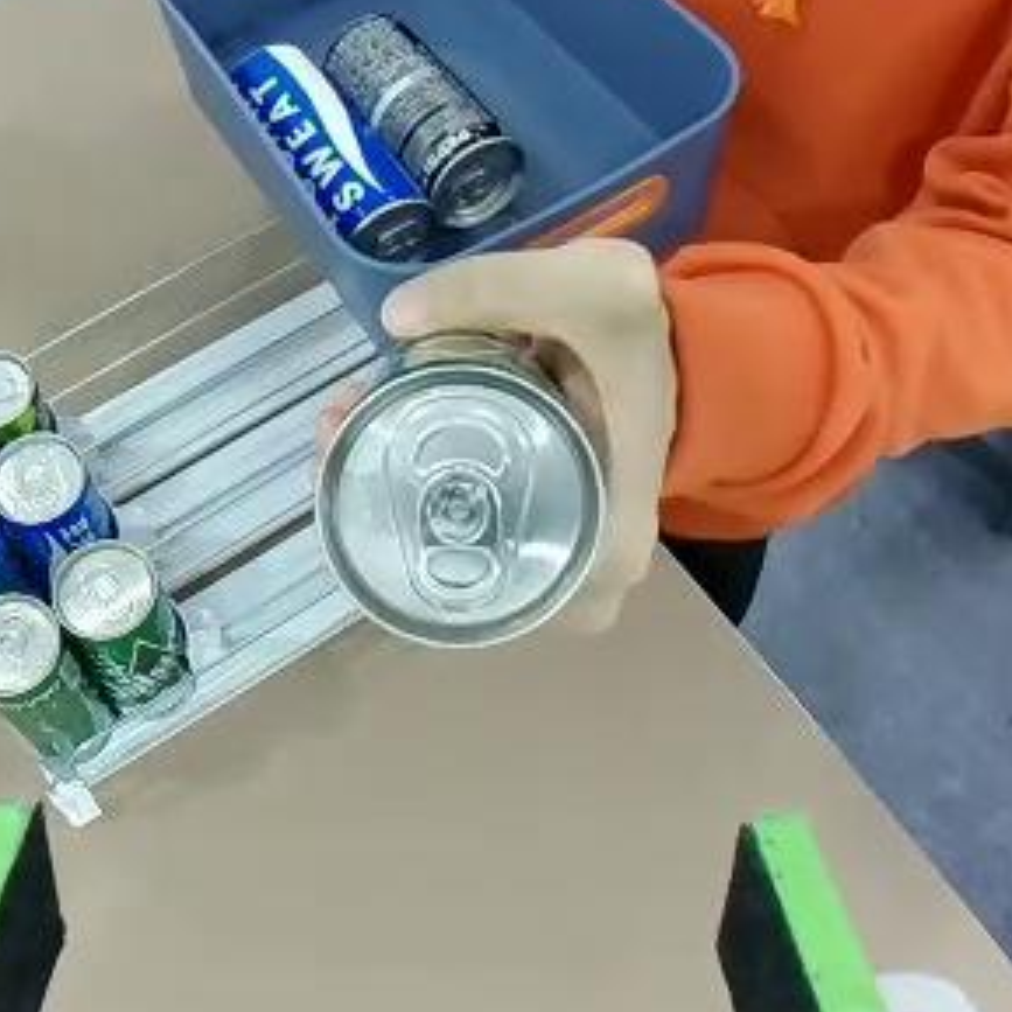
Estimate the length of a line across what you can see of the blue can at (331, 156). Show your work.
True size ≈ 4.0 cm
Opposite edges: (303, 180), (368, 126)
Size in pixels = sqrt((368 - 303)^2 + (180 - 126)^2) = 85 px
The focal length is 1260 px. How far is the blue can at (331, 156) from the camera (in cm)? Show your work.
Depth = focal length * true size / size in pixels = 1260 * 4.0 / 85 = 59.3 cm
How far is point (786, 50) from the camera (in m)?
0.559
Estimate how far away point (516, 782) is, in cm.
68.9
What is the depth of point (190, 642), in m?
0.725
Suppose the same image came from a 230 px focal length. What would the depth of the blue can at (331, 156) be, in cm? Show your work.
Depth = focal length * true size / size in pixels = 230 * 4.0 / 85 = 10.8 cm
